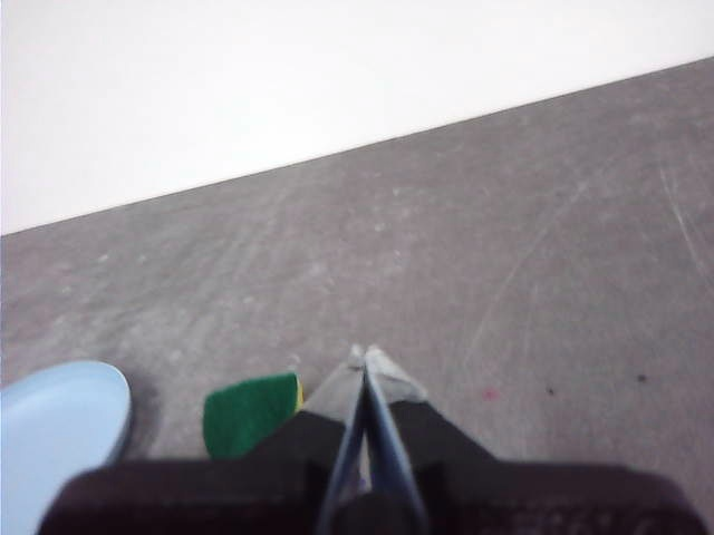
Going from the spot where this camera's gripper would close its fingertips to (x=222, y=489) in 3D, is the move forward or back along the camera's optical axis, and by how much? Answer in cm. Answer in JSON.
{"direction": "back", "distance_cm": 8.0}

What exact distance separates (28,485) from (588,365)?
40.5 cm

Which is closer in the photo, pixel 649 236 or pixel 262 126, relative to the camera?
pixel 649 236

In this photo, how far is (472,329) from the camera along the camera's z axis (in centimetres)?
37.8

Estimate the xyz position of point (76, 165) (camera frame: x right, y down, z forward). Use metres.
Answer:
(-0.488, -0.170, 0.853)

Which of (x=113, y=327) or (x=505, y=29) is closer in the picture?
(x=113, y=327)

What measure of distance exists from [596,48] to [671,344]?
516 mm

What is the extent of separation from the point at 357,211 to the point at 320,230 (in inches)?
2.01

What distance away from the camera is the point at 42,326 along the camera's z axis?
1.921 ft

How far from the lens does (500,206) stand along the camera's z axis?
1.676ft

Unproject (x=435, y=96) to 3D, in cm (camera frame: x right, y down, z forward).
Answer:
(10.2, -24.9, 73.8)

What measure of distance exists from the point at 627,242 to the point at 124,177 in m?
0.778

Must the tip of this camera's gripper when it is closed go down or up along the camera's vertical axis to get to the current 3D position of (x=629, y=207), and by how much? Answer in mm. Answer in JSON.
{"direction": "up", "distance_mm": 77}

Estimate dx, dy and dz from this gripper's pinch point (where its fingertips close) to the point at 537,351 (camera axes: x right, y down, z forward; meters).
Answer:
(0.116, 0.032, 0.209)

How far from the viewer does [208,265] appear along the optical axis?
0.593 metres

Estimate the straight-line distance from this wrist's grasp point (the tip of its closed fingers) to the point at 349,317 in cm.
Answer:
30.0

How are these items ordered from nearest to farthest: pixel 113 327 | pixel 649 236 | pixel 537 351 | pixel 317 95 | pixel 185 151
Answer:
pixel 537 351, pixel 649 236, pixel 113 327, pixel 317 95, pixel 185 151

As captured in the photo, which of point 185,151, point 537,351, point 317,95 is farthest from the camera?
point 185,151

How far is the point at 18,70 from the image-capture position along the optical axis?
765mm

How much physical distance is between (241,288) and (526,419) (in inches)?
12.79

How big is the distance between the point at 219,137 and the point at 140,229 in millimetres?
188

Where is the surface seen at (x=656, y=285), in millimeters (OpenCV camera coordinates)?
(206, 14, 359)

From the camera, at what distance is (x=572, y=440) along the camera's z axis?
28.3cm

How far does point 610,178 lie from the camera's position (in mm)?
493

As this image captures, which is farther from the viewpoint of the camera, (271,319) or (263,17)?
(263,17)

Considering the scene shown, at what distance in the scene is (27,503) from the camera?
1.165 feet

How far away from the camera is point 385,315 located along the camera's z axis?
421mm
